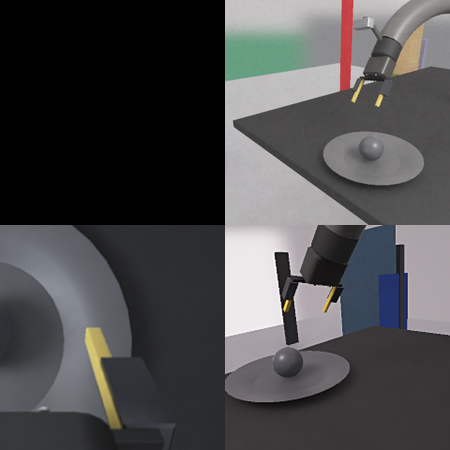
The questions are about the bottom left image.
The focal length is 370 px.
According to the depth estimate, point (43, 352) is 322 mm from the camera.
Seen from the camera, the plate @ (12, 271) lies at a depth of 326 mm.
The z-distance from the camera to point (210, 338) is 339 mm.
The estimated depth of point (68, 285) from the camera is 324 mm.
